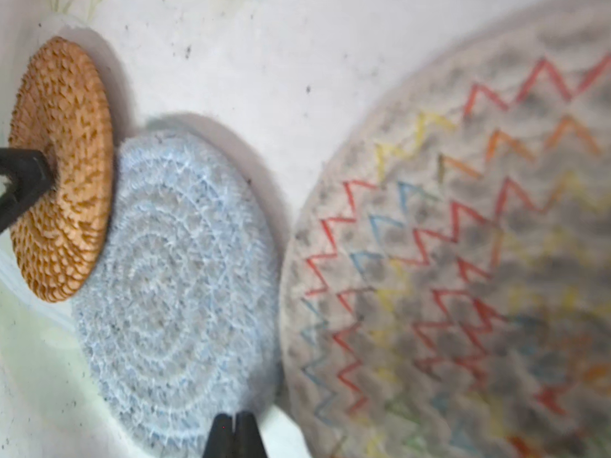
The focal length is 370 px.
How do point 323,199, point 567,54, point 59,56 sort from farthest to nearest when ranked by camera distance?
point 59,56, point 323,199, point 567,54

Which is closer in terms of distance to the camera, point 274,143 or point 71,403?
point 274,143

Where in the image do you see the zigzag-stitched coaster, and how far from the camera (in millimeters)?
(545,283), 69 millimeters

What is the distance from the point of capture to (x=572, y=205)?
6.8 centimetres

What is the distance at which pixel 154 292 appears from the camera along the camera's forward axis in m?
0.118

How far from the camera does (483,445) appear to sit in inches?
2.95

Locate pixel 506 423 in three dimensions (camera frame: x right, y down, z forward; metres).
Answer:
(0.033, 0.031, 0.073)

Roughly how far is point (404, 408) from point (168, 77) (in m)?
0.110

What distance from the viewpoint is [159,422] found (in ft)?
0.392

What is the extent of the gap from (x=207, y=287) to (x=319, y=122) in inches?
2.10

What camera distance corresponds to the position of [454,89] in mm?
74

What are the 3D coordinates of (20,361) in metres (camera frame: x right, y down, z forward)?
(-0.167, 0.073, 0.190)

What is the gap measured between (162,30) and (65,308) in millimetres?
126

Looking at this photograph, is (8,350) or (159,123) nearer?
(159,123)

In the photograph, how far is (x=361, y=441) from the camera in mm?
86

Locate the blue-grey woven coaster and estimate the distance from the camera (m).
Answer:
(178, 294), 0.112 m

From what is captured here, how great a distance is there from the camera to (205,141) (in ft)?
0.351

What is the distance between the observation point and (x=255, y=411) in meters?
0.099
